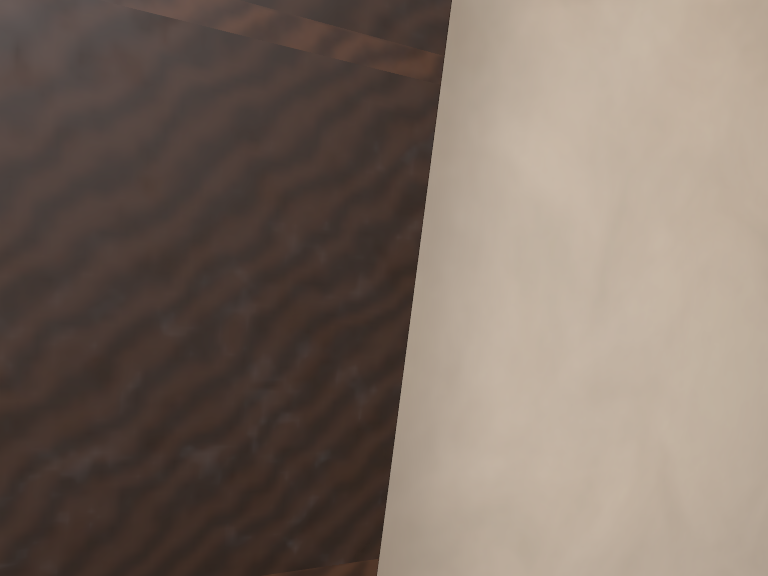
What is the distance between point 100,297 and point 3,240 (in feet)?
0.247

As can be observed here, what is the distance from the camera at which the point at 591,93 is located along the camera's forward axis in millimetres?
1123

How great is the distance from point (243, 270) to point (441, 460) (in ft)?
2.480

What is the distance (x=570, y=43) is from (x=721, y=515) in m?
1.265

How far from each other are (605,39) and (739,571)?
1.460m

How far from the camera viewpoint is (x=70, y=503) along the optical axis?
17.97 inches

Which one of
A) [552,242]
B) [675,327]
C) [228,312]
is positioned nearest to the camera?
[228,312]

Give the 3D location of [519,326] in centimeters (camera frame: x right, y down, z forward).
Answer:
(27.1, 7.7, 113.9)

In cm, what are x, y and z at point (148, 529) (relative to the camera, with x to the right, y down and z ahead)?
(-20.0, 20.6, 48.5)

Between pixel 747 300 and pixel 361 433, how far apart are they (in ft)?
4.156

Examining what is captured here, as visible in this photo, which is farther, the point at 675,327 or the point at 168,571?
the point at 675,327

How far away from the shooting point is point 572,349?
1.205 metres

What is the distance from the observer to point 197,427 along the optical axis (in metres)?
0.488

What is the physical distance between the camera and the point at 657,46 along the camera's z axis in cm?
117.3

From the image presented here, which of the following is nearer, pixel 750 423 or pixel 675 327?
pixel 675 327

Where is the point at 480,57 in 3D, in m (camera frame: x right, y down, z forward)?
(0.172, -0.410, 1.013)

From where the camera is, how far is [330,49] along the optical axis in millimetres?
485

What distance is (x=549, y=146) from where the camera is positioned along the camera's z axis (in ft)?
3.616

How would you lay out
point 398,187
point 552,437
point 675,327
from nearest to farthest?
point 398,187 < point 552,437 < point 675,327

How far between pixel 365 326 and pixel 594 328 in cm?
83.0

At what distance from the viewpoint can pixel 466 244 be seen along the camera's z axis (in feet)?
3.477

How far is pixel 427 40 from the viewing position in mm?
520
